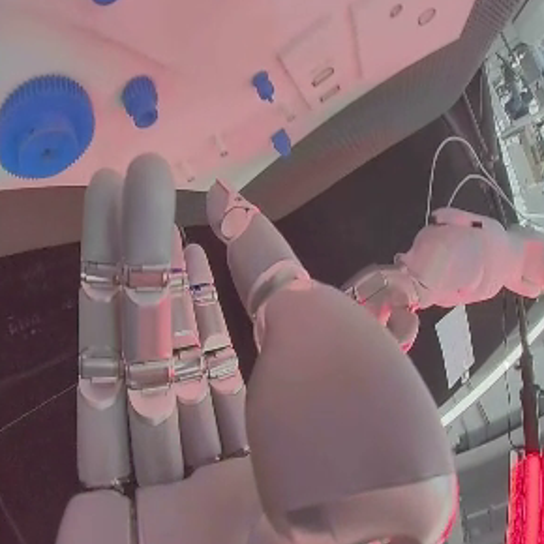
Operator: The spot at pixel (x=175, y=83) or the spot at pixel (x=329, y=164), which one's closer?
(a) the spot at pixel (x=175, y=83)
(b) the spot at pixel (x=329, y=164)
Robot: (a) the spot at pixel (x=175, y=83)
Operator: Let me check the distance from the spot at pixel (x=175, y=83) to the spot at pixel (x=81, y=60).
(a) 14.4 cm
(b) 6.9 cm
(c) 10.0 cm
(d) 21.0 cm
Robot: (b) 6.9 cm
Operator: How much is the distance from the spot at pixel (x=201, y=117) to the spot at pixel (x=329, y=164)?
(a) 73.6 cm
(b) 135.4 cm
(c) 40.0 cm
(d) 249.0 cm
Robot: (c) 40.0 cm
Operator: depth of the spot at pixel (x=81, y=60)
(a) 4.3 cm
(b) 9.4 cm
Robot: (b) 9.4 cm
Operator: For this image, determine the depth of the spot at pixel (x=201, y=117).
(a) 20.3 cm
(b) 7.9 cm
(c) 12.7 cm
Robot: (a) 20.3 cm
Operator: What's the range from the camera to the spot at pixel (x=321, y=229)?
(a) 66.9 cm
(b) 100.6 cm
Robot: (b) 100.6 cm
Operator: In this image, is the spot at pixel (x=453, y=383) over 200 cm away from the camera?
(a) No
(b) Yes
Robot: (a) No
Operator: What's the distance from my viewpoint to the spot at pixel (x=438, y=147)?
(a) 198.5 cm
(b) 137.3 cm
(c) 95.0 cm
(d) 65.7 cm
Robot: (d) 65.7 cm
